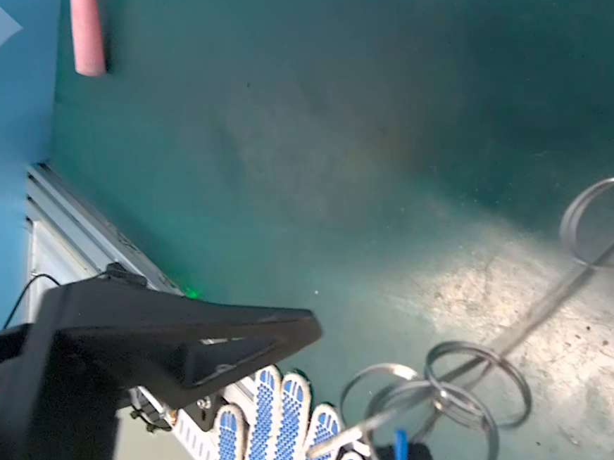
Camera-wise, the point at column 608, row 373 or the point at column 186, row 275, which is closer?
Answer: The point at column 608, row 373.
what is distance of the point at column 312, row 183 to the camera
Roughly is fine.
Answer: 0.35 m.
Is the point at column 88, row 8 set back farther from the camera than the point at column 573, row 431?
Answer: Yep.
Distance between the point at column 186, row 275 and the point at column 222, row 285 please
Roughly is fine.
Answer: 0.05 m.
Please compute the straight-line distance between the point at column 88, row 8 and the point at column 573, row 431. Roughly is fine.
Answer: 0.53 m.
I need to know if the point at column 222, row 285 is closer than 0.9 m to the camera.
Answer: Yep.
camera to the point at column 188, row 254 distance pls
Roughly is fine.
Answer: 0.48 m.
